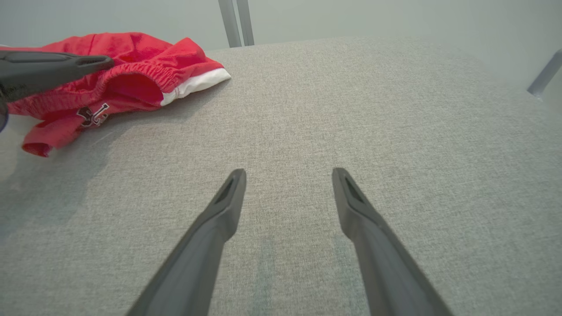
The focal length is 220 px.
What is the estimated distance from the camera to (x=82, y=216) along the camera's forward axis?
16.4 centimetres

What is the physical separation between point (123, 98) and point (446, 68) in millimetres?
392

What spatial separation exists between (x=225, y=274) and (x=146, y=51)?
23.4 cm

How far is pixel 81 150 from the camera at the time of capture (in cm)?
20.9

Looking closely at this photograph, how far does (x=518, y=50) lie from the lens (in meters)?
0.690

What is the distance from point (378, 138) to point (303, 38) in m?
0.591

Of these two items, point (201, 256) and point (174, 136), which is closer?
point (201, 256)

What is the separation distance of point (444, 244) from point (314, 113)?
153 millimetres

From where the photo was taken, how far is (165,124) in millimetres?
226

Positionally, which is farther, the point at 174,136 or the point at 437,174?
the point at 174,136

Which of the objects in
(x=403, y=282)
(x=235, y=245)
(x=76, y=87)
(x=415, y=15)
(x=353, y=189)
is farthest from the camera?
(x=415, y=15)

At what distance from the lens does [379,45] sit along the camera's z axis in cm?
34.3

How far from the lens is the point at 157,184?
0.585 ft

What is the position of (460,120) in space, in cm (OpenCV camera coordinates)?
(18.0, -3.7, 21.2)

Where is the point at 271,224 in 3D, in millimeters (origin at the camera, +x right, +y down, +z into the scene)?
(-7, 48, 155)

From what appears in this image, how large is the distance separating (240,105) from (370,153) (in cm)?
14.4

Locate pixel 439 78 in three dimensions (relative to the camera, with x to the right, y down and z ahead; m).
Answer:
(0.198, -0.099, 0.265)

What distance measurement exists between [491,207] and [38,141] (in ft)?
1.225

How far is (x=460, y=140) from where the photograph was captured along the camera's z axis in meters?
0.197

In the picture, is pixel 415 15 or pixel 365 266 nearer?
pixel 365 266

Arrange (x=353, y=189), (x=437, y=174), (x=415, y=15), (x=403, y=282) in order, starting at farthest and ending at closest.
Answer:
(x=415, y=15) > (x=437, y=174) > (x=353, y=189) > (x=403, y=282)

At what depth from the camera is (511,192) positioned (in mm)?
162

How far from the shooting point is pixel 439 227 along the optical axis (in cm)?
14.9
